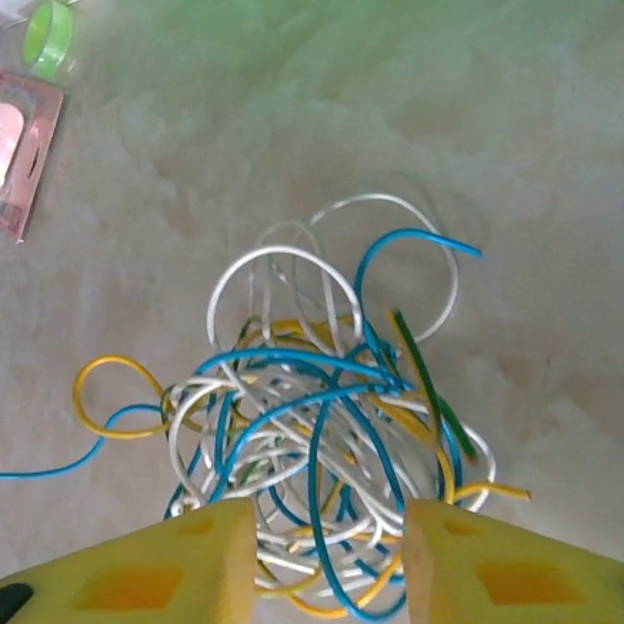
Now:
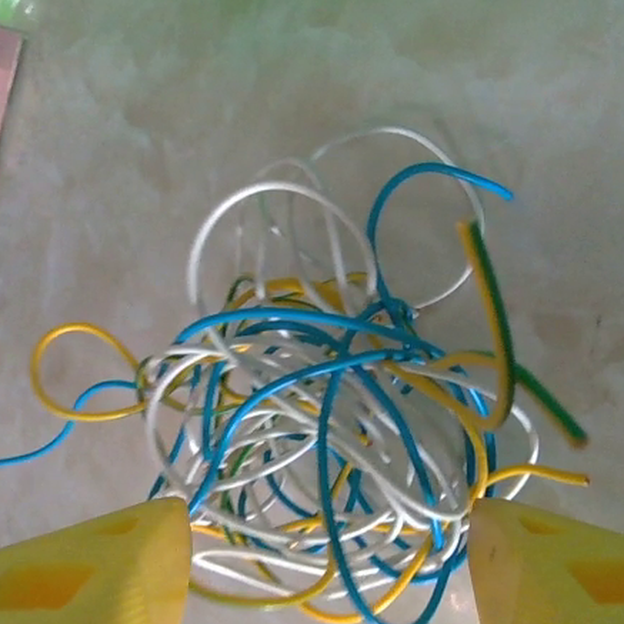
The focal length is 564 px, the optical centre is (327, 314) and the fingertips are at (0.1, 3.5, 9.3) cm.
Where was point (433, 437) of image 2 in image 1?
[411, 459]
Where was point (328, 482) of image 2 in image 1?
[317, 493]
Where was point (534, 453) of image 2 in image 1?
[492, 472]
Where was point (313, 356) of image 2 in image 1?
[309, 387]
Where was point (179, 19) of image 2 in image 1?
[204, 85]
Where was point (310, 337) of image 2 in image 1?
[307, 371]
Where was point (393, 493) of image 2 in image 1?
[373, 504]
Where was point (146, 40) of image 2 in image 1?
[175, 101]
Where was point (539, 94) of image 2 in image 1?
[502, 169]
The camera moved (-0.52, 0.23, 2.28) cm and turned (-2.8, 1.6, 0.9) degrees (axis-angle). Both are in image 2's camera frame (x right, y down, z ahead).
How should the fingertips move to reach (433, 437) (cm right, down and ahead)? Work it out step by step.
Same point in image 1: (411, 459)
Lens distortion: small
Corrected for the turn = (411, 459) rotated by (2.8, -1.6, -0.9) degrees = (396, 428)
Disparity in x = 396 − 433 = -37 px
Pixels from centre = 396 − 327 = 69 px
Depth = (focal length × move right − pixels from centre × move ahead) ÷ disparity = (564 × (-0.52) − 69 × 2.28) ÷ (-37) = (-293.28 − 157.32) ÷ (-37) = -450.6 ÷ (-37) = 12.2 cm
Right of the camera = (x − centre x) × depth ÷ focal length = (433 − 327) × 12.2 ÷ 564 = 2.3 cm
Down from the camera = (y − centre y) × depth ÷ focal length = (437 − 314) × 12.2 ÷ 564 = 2.7 cm
Offset = (right, down, depth) − fingertips = (2.3, 2.7, 12.2) − (0.1, 3.5, 9.3) = (2.2, -0.8, 2.9) cm
Between the fingers? no
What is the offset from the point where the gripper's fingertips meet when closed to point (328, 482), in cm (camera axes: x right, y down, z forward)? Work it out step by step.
Same point in image 1: (317, 493)
Lens distortion: small
Corrected for the turn = (317, 493) rotated by (2.8, -1.6, -0.9) degrees = (304, 463)
Disparity in x = 304 − 328 = -24 px
Pixels from centre = 304 − 327 = -23 px
Depth = (focal length × move right − pixels from centre × move ahead) ÷ disparity = (564 × (-0.52) − (-23) × 2.28) ÷ (-24) = (-293.28 − (-52.44)) ÷ (-24) = -240.84 ÷ (-24) = 10.0 cm
Right of the camera = (x − centre x) × depth ÷ focal length = (328 − 327) × 10.0 ÷ 564 = 0.0 cm
Down from the camera = (y − centre y) × depth ÷ focal length = (482 − 314) × 10.0 ÷ 564 = 3.0 cm
Offset = (right, down, depth) − fingertips = (0.0, 3.0, 10.0) − (0.1, 3.5, 9.3) = (-0.1, -0.5, 0.7) cm
Between the fingers? maybe
